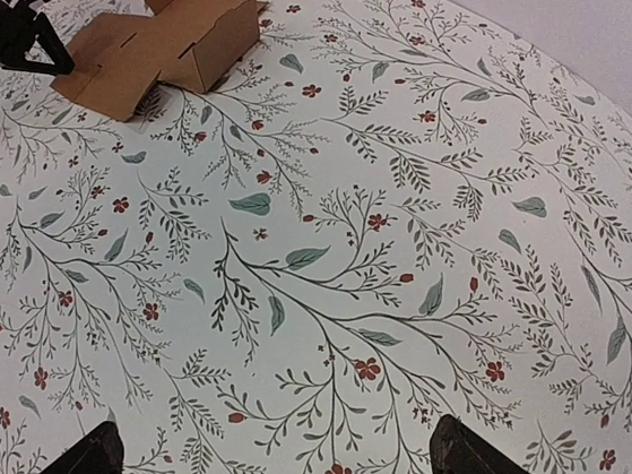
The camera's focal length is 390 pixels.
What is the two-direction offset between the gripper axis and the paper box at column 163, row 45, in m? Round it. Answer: left 0.13m / up 0.13m
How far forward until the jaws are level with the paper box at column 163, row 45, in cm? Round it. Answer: 40cm
